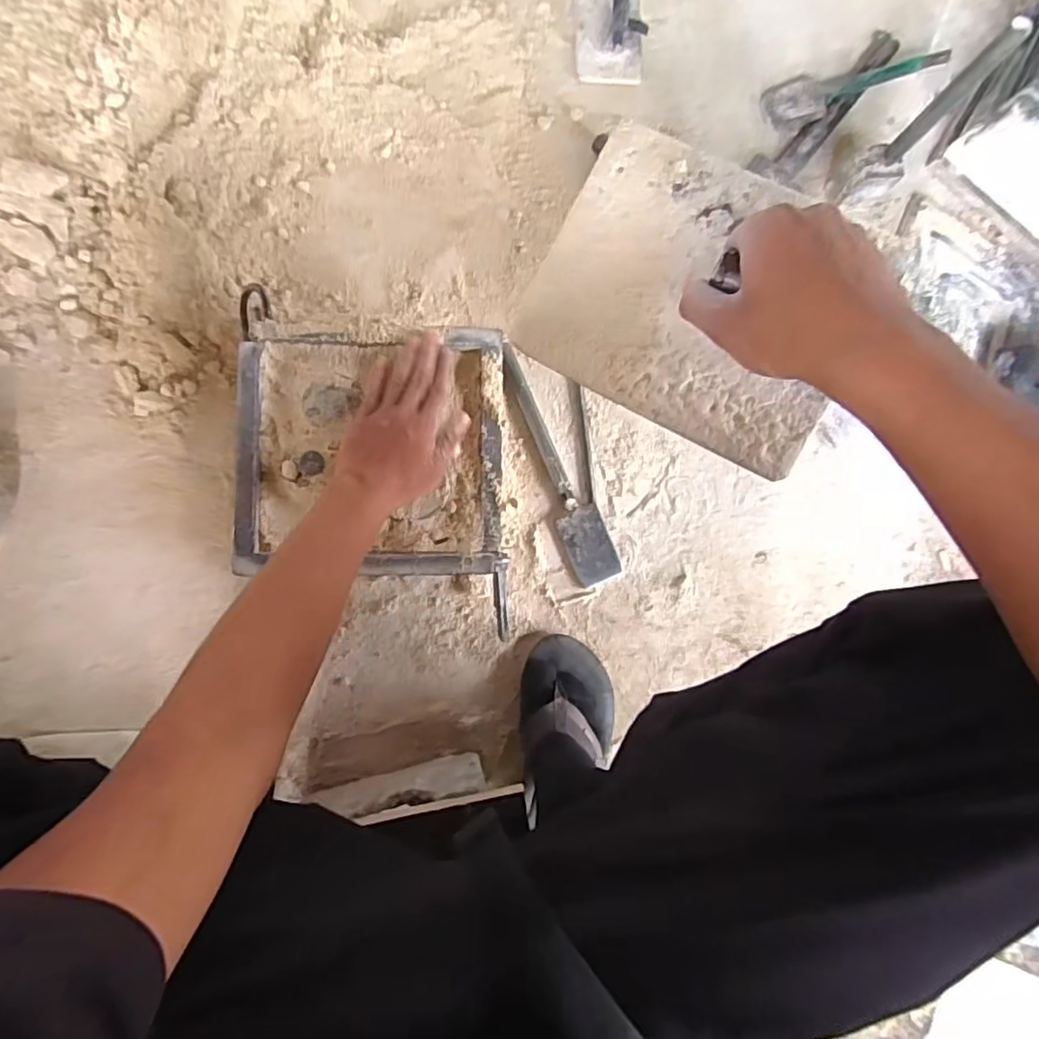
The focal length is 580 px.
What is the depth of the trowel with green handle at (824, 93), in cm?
77.3
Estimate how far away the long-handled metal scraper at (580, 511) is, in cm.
70.1
